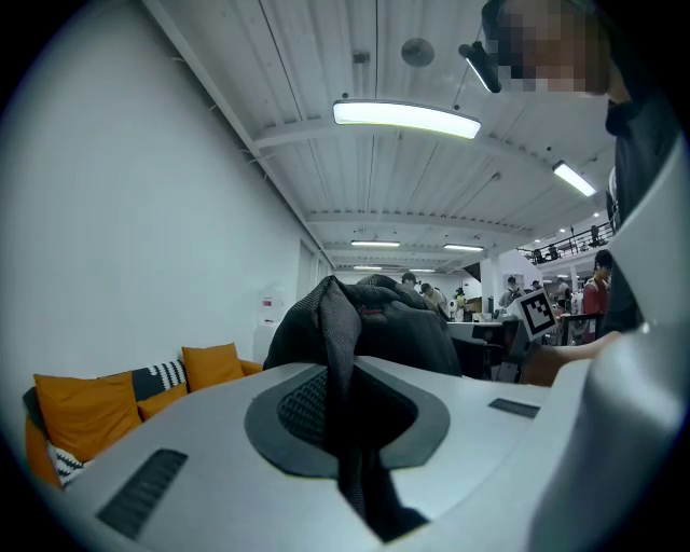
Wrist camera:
- camera-to-surface at x=298, y=145 distance: 1.4m
- the surface at x=312, y=136 → the black shoulder strap located at x=336, y=355 length: 1.9m
- the black shoulder strap located at x=336, y=355 depth value: 0.1m
- spatial distance the surface at x=299, y=315 to the surface at x=337, y=266: 3.9m
